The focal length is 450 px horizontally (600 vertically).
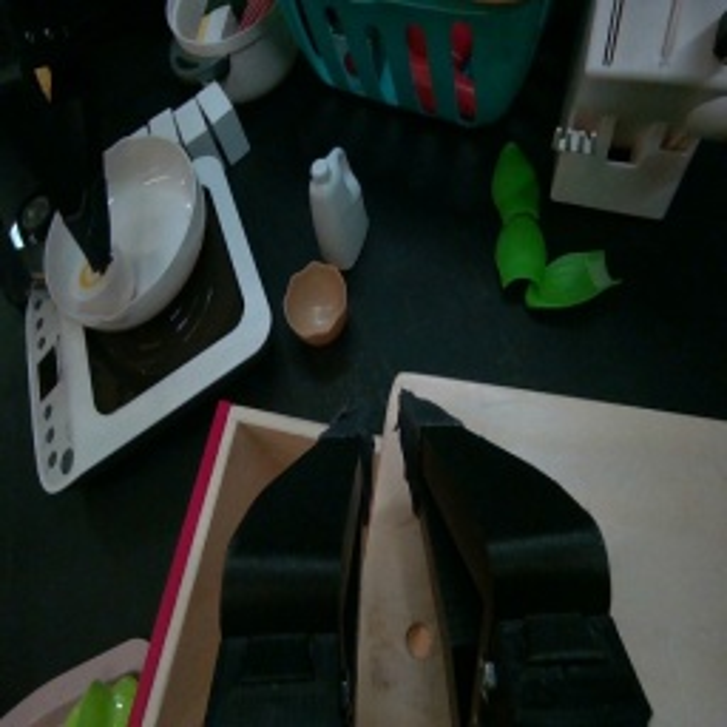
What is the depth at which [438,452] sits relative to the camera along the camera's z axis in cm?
10.2

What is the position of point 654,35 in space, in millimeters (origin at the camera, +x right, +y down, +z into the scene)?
(143, -121, 219)

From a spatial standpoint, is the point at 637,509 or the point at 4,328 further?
the point at 4,328

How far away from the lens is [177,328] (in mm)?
309

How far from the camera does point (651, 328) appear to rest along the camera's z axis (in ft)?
0.90

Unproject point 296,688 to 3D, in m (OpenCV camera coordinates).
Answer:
(-0.010, 0.036, 0.066)

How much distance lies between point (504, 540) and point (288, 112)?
394mm

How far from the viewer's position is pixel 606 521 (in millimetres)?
151

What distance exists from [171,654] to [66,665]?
0.492ft

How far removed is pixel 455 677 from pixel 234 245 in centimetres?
27.7

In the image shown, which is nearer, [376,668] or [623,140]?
[376,668]

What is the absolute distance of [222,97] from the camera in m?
0.37

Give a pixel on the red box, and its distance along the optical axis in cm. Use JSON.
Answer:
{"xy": [191, 546], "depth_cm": 19.7}

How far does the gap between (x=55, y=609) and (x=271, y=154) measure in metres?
0.30

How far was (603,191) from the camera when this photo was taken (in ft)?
0.96

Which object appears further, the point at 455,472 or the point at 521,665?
the point at 455,472

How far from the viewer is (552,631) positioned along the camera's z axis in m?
0.07

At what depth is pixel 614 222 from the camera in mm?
305
